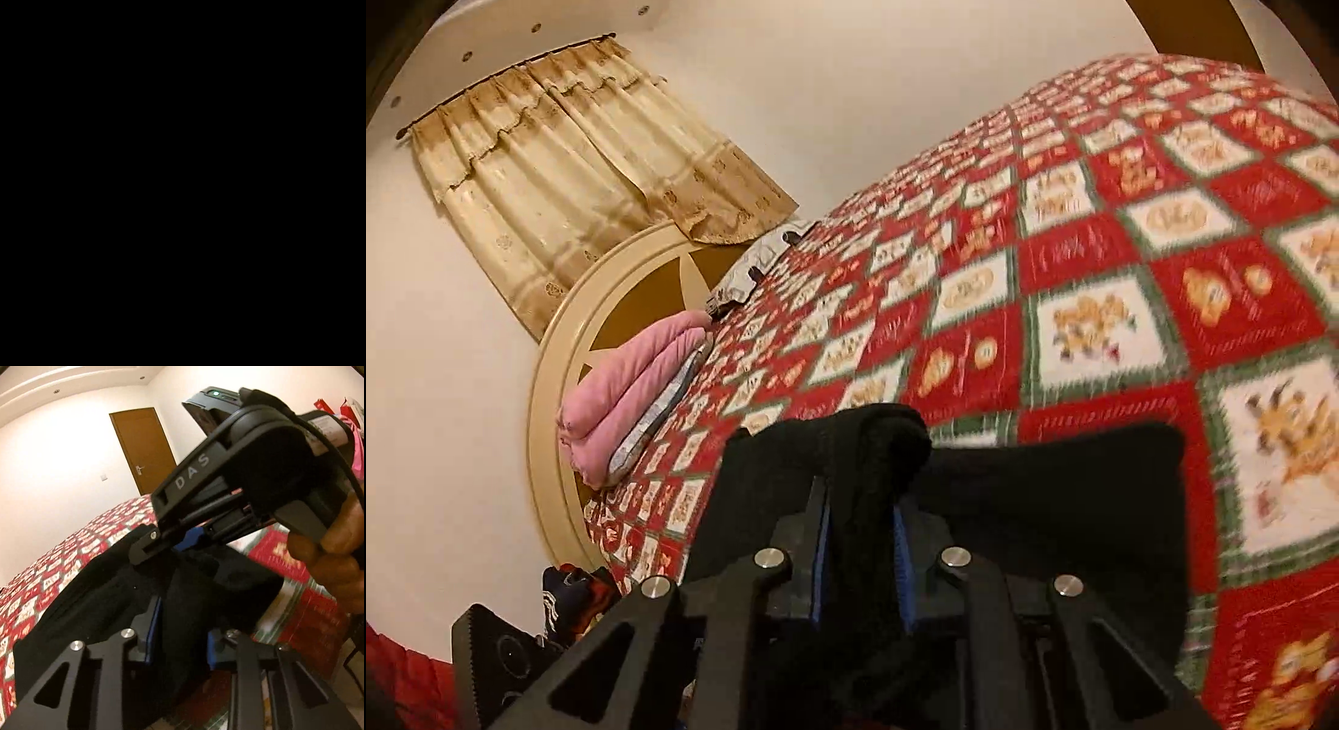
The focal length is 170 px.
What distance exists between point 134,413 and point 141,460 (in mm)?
946

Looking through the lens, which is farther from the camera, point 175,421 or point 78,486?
point 175,421

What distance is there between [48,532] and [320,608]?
250.6cm

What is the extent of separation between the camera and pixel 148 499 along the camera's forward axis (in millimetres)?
1016

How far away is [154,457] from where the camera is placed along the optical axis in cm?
260.9

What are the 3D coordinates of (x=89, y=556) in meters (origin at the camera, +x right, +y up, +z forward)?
(-0.286, -0.025, 0.477)

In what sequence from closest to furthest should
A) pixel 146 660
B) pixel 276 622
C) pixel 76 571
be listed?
pixel 146 660, pixel 276 622, pixel 76 571

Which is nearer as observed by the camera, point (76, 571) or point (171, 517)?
point (171, 517)

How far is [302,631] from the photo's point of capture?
0.424 ft

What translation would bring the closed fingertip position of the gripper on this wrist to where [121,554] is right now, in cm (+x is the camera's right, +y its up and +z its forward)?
(-6.2, 3.5, 4.2)

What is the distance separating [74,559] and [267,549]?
0.602 metres

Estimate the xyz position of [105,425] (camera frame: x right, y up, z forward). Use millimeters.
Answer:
(-1169, 1925, 1974)

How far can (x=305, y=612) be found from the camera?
5.75 inches

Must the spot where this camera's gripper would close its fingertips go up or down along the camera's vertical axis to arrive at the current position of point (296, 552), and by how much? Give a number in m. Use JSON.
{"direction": "up", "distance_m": 0.039}

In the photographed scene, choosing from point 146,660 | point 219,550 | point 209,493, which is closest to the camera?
point 146,660

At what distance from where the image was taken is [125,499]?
2452 mm

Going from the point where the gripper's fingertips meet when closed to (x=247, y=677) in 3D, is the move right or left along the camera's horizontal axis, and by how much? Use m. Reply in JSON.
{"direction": "right", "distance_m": 0.027}

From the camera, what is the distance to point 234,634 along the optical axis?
0.076 meters

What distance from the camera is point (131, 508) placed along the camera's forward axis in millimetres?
970

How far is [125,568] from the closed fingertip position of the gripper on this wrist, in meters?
0.073

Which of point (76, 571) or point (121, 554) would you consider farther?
point (76, 571)

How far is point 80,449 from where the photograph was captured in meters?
1.841

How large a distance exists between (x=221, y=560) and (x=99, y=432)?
2814 mm

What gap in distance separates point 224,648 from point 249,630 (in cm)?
9.8

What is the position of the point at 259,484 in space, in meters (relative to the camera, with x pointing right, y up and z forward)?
(0.036, 0.030, 0.069)

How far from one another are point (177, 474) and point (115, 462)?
2697 millimetres

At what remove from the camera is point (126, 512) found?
0.920 metres
